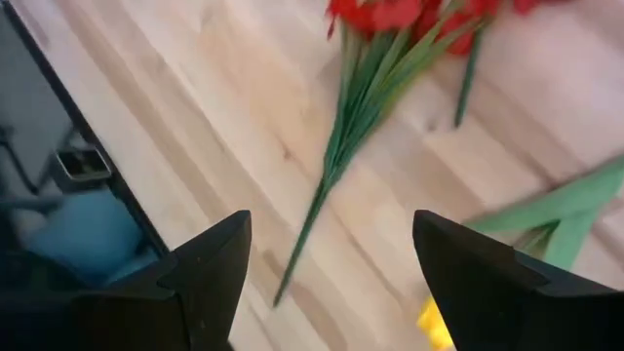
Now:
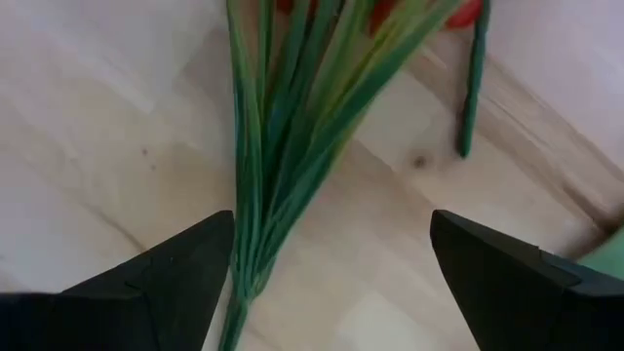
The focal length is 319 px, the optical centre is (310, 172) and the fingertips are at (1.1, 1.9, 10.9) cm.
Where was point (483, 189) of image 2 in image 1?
[468, 150]
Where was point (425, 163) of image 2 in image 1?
[435, 129]
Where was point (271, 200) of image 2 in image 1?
[347, 129]
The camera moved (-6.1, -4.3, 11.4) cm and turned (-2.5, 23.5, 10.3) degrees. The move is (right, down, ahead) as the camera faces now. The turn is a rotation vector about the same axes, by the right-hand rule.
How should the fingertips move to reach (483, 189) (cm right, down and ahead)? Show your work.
Match in image 1: (468, 150)
Lens distortion: small
Corrected for the turn = (468, 150) rotated by (2.5, -23.5, -10.3) degrees = (320, 125)
Shift in x = 320 - 483 = -163 px
Pixels from centre = 320 - 310 = 10 px
Depth = (focal length * move right - pixels from centre * move ahead) / shift = (319 * (-6.1) - 10 * 11.4) / (-163) = (-1945.9 - 114) / (-163) = -2059.9 / (-163) = 12.6 cm
Right of the camera = (x - centre x) * depth / focal length = (483 - 310) * 12.6 / 319 = 6.8 cm
Down from the camera = (y - centre y) * depth / focal length = (189 - 172) * 12.6 / 319 = 0.7 cm
Offset = (right, down, depth) - fingertips = (6.8, 0.7, 12.6) - (1.1, 1.9, 10.9) = (5.7, -1.2, 1.7) cm
If I closed now, would that point be between the fingertips? no
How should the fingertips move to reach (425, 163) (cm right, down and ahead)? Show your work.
Match in image 1: (435, 129)
Lens distortion: small
Corrected for the turn = (435, 129) rotated by (2.5, -23.5, -10.3) degrees = (289, 109)
Shift in x = 289 - 425 = -136 px
Pixels from centre = 289 - 310 = -21 px
Depth = (focal length * move right - pixels from centre * move ahead) / shift = (319 * (-6.1) - (-21) * 11.4) / (-136) = (-1945.9 - (-239.4)) / (-136) = -1706.5 / (-136) = 12.5 cm
Right of the camera = (x - centre x) * depth / focal length = (425 - 310) * 12.5 / 319 = 4.5 cm
Down from the camera = (y - centre y) * depth / focal length = (163 - 172) * 12.5 / 319 = -0.4 cm
Offset = (right, down, depth) - fingertips = (4.5, -0.4, 12.5) - (1.1, 1.9, 10.9) = (3.4, -2.3, 1.6) cm
If I closed now, would that point be between the fingertips? no
